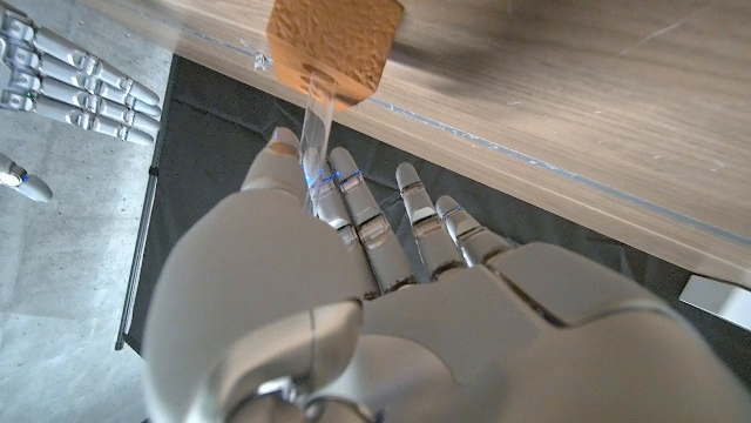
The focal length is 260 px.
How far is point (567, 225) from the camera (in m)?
0.468
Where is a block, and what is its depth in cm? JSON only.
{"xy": [332, 42], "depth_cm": 11.6}
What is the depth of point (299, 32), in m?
0.112
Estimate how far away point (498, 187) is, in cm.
46.8
